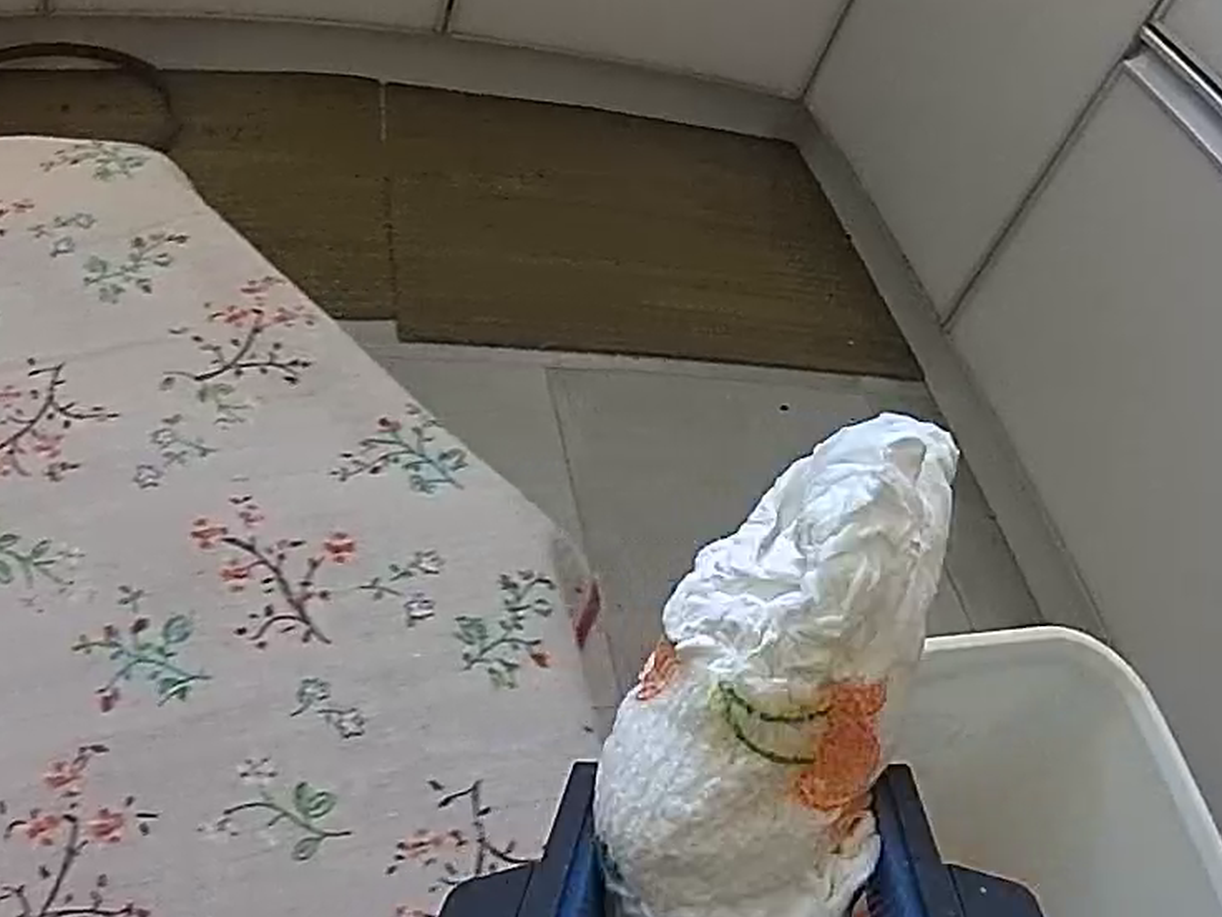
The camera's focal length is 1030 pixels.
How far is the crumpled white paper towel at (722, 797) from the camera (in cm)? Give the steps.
True size ~ 3.1 cm
Endpoints: (599, 769), (876, 834)
Size in the image = sqrt((876 - 599)**2 + (834 - 769)**2) = 285 px
Depth = focal length * true size / size in the image = 1030 * 3.1 / 285 = 11.2 cm
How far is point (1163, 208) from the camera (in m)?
0.652
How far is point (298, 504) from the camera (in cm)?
32.3
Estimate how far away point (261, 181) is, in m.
0.795
